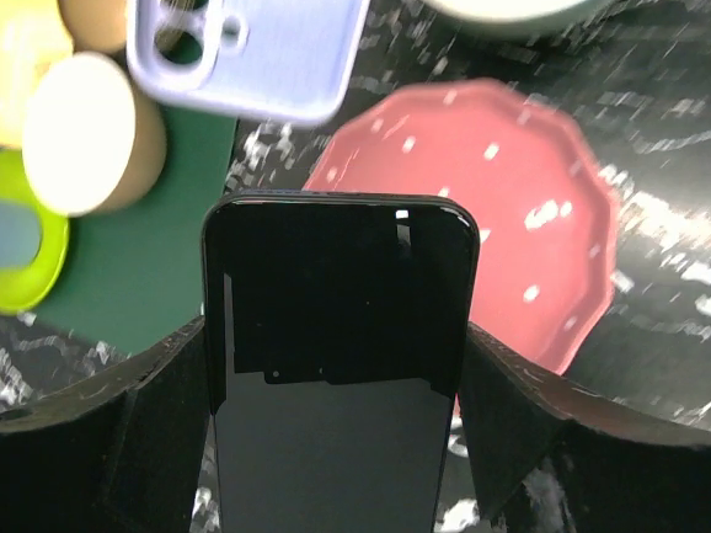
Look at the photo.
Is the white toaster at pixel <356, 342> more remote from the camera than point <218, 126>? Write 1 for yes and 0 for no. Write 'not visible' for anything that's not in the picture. not visible
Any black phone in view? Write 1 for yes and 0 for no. 1
